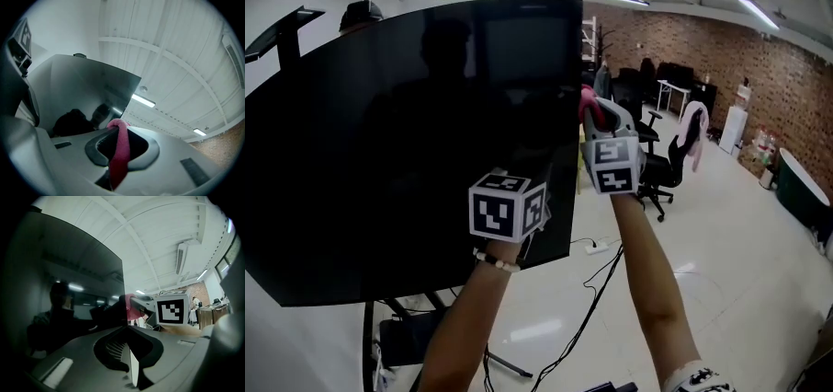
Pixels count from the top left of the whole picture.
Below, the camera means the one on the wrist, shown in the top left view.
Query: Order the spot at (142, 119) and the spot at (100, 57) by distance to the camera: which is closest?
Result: the spot at (100, 57)
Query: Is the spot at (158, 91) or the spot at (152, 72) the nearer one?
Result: the spot at (152, 72)
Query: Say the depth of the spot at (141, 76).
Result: 144 cm
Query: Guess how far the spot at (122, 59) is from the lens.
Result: 135 cm
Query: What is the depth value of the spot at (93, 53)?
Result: 115 cm
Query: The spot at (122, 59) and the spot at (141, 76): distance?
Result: 66 cm
